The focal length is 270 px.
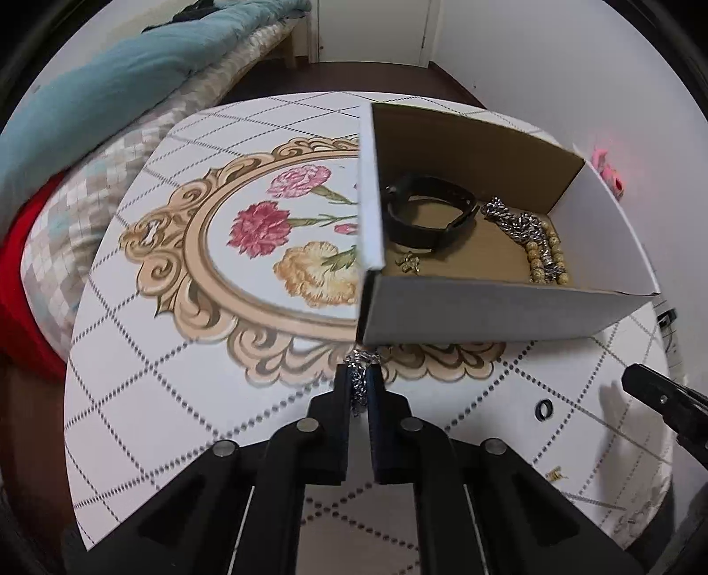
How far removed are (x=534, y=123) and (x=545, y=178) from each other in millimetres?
1054

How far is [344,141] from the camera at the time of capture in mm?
216

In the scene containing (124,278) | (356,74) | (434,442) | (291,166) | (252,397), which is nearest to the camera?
(434,442)

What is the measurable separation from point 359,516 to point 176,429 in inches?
4.14

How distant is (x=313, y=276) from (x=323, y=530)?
139mm

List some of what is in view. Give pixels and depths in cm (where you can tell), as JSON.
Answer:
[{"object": "beaded bracelet", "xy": [547, 257]}, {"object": "small gold earring", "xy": [556, 474], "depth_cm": 10.7}, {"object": "silver chain", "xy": [359, 386]}, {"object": "floral medallion", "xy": [266, 248], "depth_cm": 16.2}, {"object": "black band", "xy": [425, 217]}, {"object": "white cardboard box", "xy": [487, 310], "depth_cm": 9.6}]

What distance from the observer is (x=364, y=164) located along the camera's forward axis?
0.097 meters

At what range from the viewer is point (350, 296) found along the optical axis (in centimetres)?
15.1

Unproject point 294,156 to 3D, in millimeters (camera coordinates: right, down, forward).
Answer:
(-52, -123, 204)

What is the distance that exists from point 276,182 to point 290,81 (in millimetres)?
1685

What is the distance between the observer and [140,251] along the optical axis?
0.517 ft

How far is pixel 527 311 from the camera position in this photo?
0.322 feet

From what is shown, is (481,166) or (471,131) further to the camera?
(481,166)

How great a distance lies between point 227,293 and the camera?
147 mm

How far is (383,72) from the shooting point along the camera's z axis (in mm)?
1375

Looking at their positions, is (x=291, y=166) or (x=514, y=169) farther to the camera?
(x=291, y=166)

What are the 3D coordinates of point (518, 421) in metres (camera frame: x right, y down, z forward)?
(0.092, 0.069, 0.123)

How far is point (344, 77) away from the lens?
1.286m
